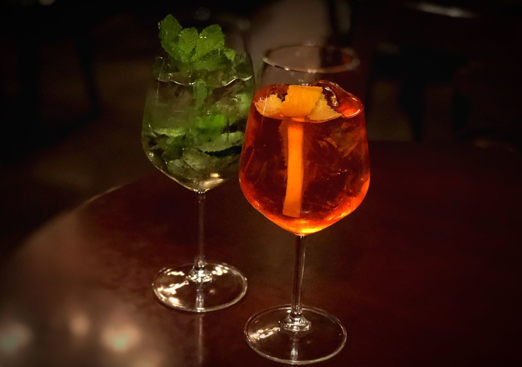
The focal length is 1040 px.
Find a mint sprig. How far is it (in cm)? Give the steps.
Position in the image: (199, 59)
Endpoints: (159, 36), (246, 79)
Apparent span = √((246 - 159)² + (79 - 36)²) = 97 px
Real span ≈ 7.6 cm
Depth = focal length × real span / apparent span = 1040 × 7.6 / 97 = 81.5 cm
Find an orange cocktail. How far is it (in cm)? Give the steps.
Position in the image: (305, 155)
Endpoints: (301, 234), (308, 86)
Apparent span = √((308 - 301)² + (234 - 86)²) = 148 px
Real span ≈ 10.7 cm
Depth = focal length × real span / apparent span = 1040 × 10.7 / 148 = 75.2 cm
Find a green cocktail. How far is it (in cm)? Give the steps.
Position in the image: (197, 145)
Endpoints: (195, 30), (200, 310)
Apparent span = √((200 - 195)² + (310 - 30)²) = 280 px
Real span ≈ 22.3 cm
Depth = focal length × real span / apparent span = 1040 × 22.3 / 280 = 82.8 cm
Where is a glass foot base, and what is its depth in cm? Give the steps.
Position in the image: (294, 342)
Endpoints: (244, 333), (345, 339)
Apparent span = √((345 - 244)² + (339 - 333)²) = 101 px
Real span ≈ 7.7 cm
Depth = focal length × real span / apparent span = 1040 × 7.7 / 101 = 79.3 cm
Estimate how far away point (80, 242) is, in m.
0.908
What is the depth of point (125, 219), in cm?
94.9
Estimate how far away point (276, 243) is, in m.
0.924
